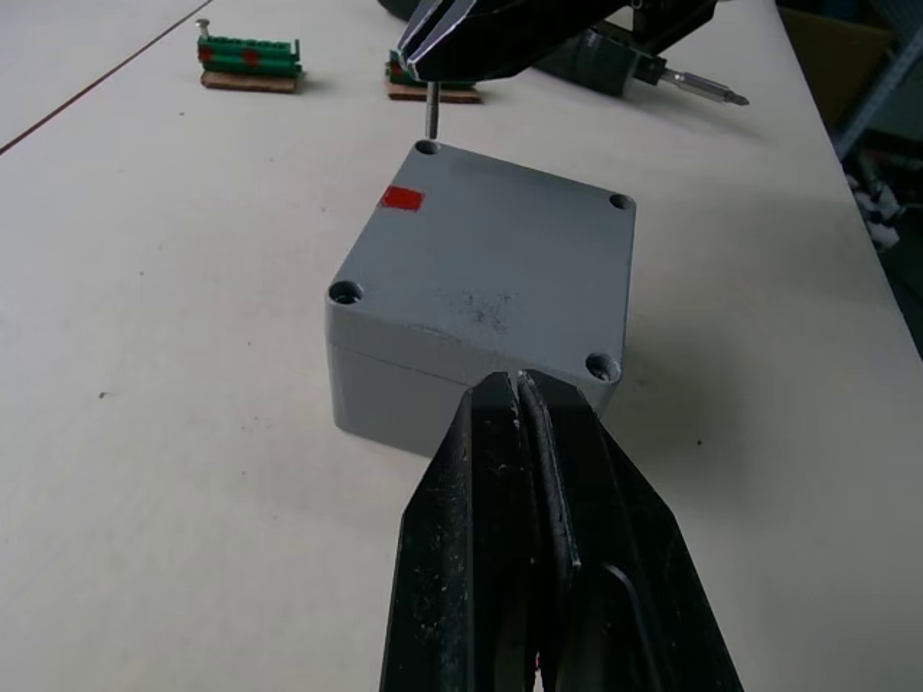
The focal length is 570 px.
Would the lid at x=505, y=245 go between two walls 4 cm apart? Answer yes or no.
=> No
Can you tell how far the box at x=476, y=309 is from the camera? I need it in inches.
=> Approximately 5 in
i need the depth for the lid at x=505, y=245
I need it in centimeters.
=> Approximately 15 cm
